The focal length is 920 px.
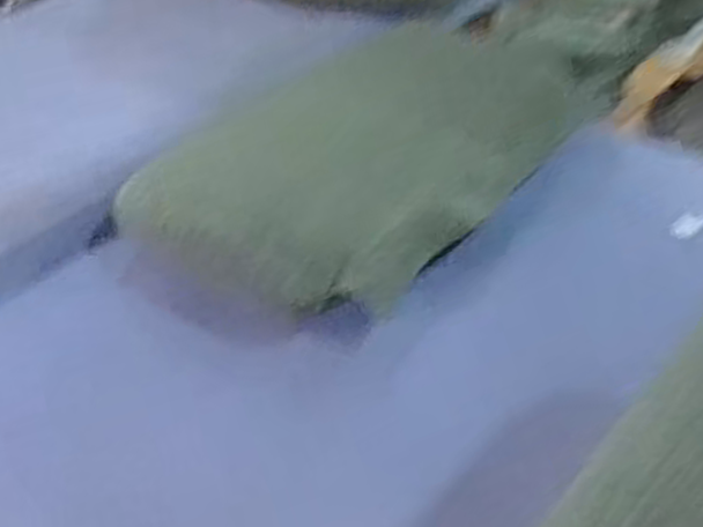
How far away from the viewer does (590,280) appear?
0.761 m

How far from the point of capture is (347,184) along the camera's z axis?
2.150 feet

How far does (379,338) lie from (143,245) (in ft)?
0.588

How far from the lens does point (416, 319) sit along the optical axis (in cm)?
65.7

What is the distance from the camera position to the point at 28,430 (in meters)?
0.542

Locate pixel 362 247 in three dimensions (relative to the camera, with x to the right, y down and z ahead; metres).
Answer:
(0.006, -0.009, 0.640)

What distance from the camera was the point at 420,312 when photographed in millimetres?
661

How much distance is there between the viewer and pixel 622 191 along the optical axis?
83.1 cm

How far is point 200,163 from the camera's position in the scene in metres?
0.657

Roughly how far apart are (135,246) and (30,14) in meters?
0.449

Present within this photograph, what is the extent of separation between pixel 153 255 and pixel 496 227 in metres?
0.277

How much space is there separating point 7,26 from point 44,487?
0.601m

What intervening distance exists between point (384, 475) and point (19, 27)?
0.654 m

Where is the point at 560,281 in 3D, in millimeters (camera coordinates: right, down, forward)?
(163, 16, 757)

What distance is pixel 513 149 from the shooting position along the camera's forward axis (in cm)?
80.1

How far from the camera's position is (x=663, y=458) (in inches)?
11.85

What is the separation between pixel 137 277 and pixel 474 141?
302 millimetres

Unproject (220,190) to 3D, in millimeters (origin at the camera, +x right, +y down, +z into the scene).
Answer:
(-92, -50, 641)
